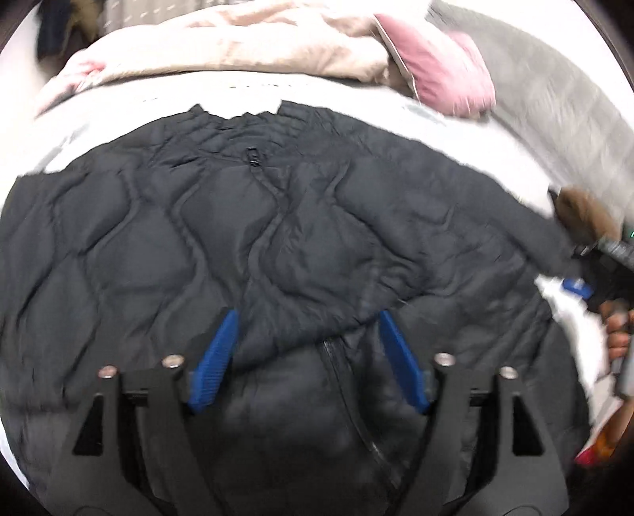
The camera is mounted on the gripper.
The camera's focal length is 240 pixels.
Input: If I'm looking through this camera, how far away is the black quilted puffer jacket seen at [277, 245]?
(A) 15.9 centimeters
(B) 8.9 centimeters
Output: (A) 15.9 centimeters
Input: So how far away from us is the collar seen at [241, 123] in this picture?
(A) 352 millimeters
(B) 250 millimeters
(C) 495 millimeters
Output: (B) 250 millimeters
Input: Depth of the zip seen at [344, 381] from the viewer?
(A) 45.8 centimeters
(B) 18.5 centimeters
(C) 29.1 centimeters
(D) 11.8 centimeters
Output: (D) 11.8 centimeters
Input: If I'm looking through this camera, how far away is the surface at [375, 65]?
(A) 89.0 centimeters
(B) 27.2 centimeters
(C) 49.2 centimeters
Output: (C) 49.2 centimeters
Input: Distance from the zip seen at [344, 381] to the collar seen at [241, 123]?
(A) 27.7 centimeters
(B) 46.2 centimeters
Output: (A) 27.7 centimeters
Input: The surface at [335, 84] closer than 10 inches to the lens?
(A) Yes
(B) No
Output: (B) No
